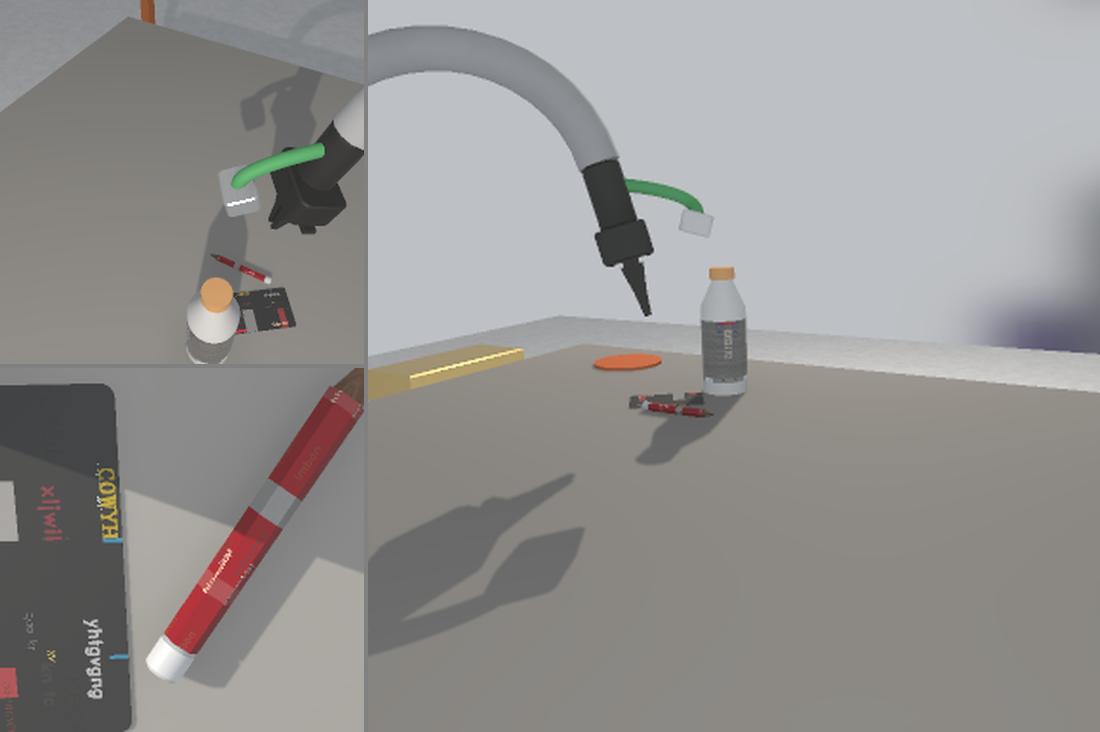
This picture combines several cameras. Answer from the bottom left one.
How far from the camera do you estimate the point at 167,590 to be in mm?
195

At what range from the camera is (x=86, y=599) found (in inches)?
7.65

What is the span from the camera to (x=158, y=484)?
0.625ft

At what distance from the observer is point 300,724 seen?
201 mm

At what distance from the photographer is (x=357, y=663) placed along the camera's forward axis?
19.9 cm

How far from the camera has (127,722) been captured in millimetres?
200

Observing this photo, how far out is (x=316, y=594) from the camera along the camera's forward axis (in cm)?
19.5
